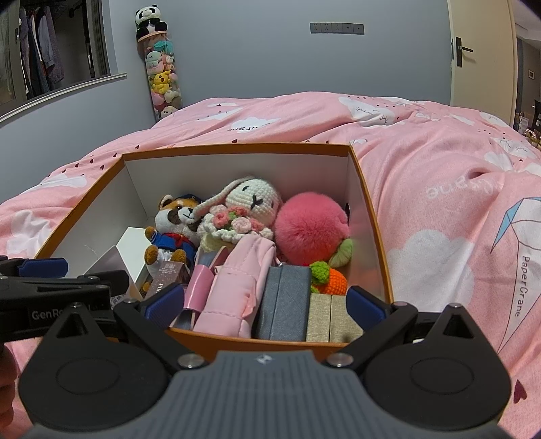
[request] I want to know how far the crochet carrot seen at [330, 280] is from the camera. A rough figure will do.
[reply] 23 cm
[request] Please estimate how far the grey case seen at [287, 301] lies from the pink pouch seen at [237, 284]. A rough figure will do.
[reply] 4 cm
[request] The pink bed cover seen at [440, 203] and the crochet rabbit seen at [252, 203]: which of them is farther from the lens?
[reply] the crochet rabbit
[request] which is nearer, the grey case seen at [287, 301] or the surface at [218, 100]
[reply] the grey case seen at [287, 301]
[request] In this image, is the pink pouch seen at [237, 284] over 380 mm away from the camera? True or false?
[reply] false
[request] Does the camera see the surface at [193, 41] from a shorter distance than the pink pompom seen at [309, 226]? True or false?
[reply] false
